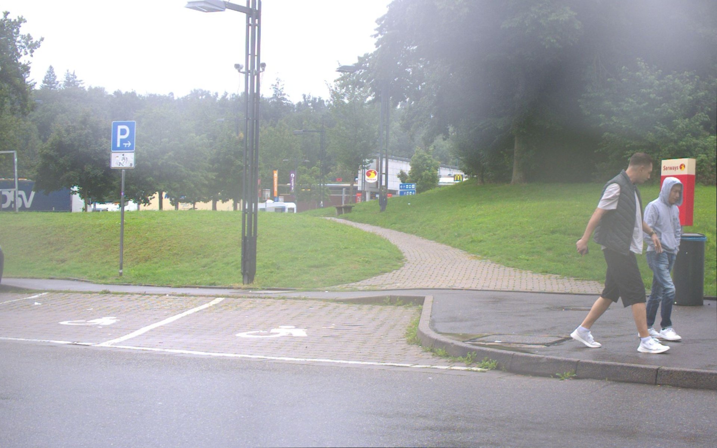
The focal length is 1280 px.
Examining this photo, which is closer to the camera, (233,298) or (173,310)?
(173,310)

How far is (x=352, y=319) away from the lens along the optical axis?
17342 mm

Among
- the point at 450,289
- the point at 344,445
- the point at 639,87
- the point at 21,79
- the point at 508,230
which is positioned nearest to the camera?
the point at 344,445

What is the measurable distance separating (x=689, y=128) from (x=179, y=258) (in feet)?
62.7

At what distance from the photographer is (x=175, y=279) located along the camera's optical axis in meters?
24.5

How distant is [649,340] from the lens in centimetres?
1189

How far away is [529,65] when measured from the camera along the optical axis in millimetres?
44177

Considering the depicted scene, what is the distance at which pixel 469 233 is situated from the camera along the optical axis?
32.7 m

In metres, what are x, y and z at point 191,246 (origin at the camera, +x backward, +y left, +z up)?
(-28.03, 3.62, -0.58)

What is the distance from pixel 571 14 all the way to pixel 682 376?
31.2 metres

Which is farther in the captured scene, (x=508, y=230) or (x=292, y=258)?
(x=508, y=230)

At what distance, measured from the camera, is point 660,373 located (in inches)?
422

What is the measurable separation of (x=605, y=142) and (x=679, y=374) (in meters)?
38.1

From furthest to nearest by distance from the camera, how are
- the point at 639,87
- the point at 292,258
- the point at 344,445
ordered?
the point at 639,87, the point at 292,258, the point at 344,445

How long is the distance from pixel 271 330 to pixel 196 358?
3104 mm

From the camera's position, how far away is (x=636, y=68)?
41.9 metres

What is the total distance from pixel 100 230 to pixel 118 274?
570 cm

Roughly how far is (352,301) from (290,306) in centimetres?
96

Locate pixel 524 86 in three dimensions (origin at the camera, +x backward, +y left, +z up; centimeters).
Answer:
(-4847, -637, 502)

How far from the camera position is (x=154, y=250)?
92.8ft

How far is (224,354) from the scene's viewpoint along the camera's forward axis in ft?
45.5

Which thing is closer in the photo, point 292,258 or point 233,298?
point 233,298

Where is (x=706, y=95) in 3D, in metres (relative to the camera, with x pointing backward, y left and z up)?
(-40.38, -11.07, 3.91)
